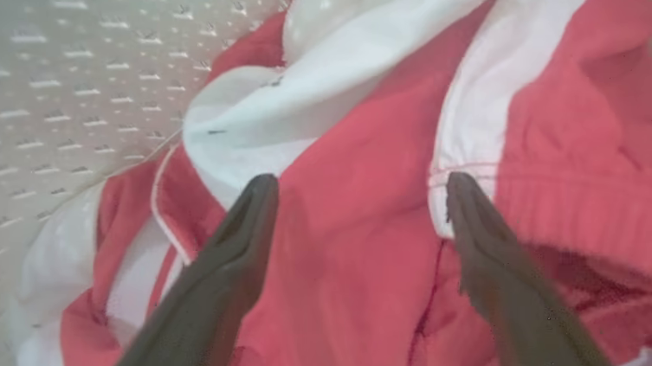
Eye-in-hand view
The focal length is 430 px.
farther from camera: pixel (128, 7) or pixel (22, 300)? pixel (22, 300)
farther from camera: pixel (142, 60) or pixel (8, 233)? pixel (8, 233)
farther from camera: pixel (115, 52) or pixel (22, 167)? pixel (22, 167)
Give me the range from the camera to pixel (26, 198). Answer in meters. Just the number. 0.153
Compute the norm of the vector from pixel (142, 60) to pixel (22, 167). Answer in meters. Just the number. 0.052
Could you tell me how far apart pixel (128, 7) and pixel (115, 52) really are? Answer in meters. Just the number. 0.016
